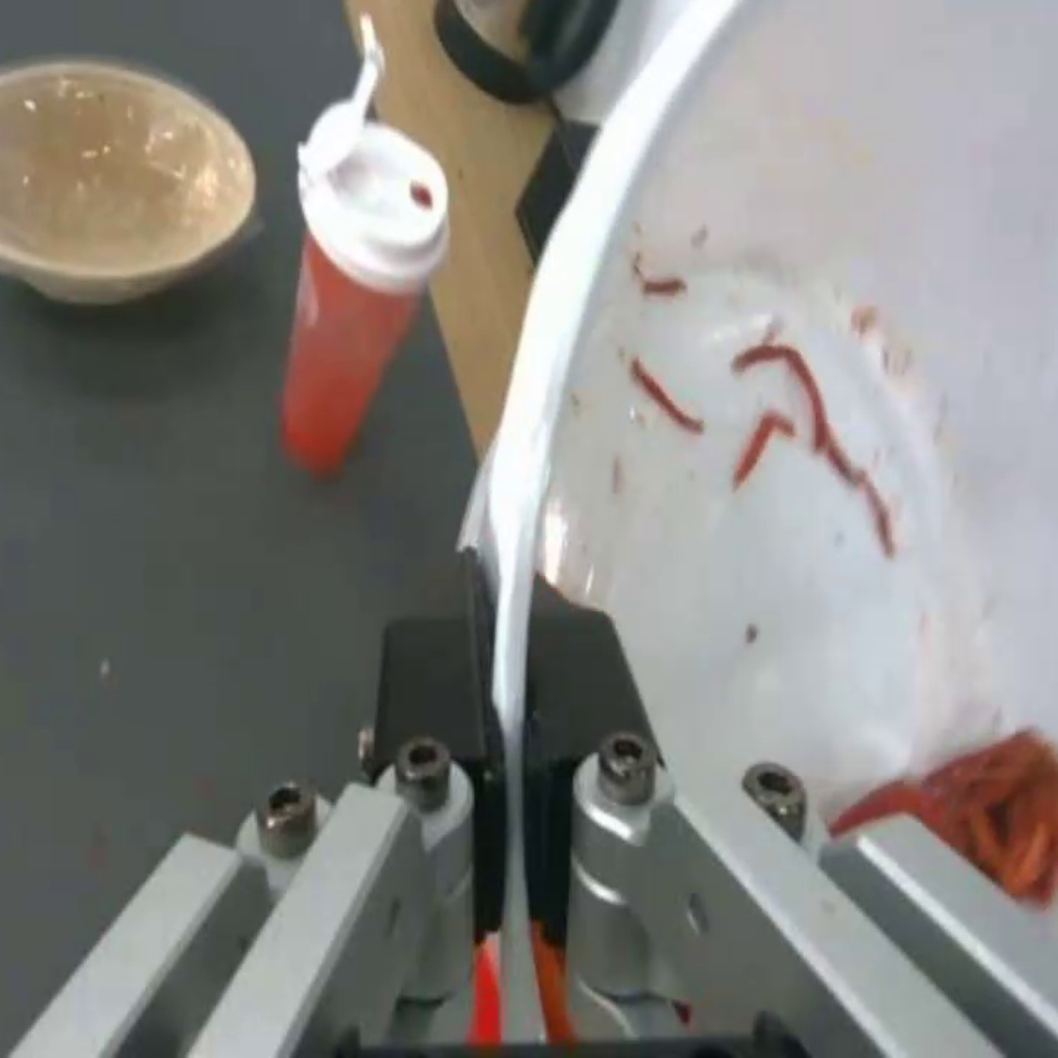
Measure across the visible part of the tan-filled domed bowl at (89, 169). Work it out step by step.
True size ≈ 16.9 cm
Edge pixels: (32, 284), (139, 71)
Size in the image = √((139 − 32)² + (284 − 71)²) = 238 px
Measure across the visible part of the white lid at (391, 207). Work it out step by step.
True size ≈ 8.5 cm
Edge pixels: (326, 253), (443, 172)
Size in the image = √((443 − 326)² + (253 − 172)²) = 142 px
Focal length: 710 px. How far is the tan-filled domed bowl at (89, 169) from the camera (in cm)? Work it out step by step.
Depth = focal length × true size ÷ size in the image = 710 × 16.9 ÷ 238 = 50.4 cm
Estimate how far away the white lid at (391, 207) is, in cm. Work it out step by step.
Depth = focal length × true size ÷ size in the image = 710 × 8.5 ÷ 142 = 42.5 cm
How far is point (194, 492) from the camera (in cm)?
50.7
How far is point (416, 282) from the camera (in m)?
0.416
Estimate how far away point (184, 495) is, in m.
0.503
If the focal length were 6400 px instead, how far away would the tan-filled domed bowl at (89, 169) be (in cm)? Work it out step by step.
Depth = focal length × true size ÷ size in the image = 6400 × 16.9 ÷ 238 = 454.5 cm
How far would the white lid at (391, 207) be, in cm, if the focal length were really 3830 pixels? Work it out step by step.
Depth = focal length × true size ÷ size in the image = 3830 × 8.5 ÷ 142 = 229.3 cm
